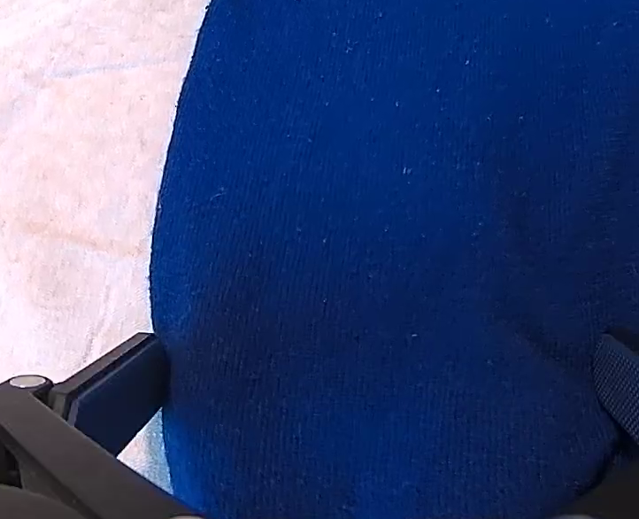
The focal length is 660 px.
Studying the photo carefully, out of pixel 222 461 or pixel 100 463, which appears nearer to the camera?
pixel 100 463

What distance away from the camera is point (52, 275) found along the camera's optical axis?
0.170 meters

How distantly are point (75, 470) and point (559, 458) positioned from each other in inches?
3.67

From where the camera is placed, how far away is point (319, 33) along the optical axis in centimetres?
20.1

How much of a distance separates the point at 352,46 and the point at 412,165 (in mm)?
52

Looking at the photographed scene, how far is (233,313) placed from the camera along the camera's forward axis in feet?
0.496

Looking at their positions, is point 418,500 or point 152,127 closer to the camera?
point 418,500

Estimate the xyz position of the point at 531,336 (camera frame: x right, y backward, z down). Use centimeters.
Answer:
(4.6, -13.9, 1.7)

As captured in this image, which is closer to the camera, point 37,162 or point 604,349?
point 604,349

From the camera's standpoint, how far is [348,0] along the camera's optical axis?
20.8 cm

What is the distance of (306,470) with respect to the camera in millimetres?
132

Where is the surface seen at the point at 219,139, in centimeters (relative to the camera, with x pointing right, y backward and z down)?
(-2.8, -18.2, -3.3)

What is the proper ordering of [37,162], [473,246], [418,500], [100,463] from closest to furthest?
[100,463] → [418,500] → [473,246] → [37,162]

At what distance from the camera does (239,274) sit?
15.7 centimetres

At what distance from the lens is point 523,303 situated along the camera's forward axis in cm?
14.3

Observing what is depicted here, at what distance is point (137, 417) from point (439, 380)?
0.204 ft

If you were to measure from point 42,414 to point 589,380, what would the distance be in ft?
0.348

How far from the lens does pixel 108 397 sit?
0.114 m

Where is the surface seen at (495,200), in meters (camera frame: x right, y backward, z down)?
(0.043, -0.159, -0.014)

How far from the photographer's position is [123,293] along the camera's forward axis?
16.5cm

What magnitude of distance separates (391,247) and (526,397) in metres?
0.047

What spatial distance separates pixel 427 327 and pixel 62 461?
8.8 centimetres

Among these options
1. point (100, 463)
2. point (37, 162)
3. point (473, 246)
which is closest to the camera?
point (100, 463)
